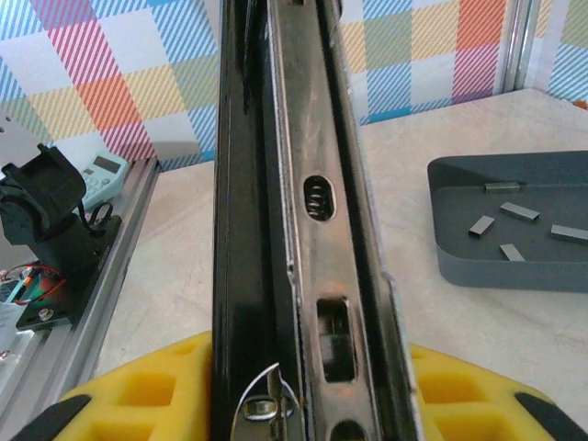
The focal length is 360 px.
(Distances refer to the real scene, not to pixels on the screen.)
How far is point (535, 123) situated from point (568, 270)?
0.366m

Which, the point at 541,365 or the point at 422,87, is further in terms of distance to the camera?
the point at 422,87

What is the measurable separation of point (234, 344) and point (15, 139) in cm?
41.1

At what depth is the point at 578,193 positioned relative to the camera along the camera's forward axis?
40.2 centimetres

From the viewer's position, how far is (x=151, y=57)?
619mm

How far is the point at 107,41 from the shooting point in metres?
0.596

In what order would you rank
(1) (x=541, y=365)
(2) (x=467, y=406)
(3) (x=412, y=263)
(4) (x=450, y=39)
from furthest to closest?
(4) (x=450, y=39) > (3) (x=412, y=263) > (1) (x=541, y=365) > (2) (x=467, y=406)

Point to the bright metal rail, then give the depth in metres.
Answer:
(321,229), 0.071 metres

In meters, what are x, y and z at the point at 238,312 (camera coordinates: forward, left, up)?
(0.074, 0.011, -0.019)

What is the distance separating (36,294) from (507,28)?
34.19 inches

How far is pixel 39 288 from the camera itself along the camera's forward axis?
427 mm

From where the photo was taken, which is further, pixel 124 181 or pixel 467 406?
pixel 124 181

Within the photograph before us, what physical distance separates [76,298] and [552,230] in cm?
50.9

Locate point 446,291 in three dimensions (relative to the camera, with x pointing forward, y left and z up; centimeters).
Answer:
(33.3, -14.6, -6.5)

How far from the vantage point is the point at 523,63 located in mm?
684

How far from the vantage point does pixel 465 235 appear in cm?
38.3

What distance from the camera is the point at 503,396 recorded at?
2.43 inches

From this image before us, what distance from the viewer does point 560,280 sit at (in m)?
0.297
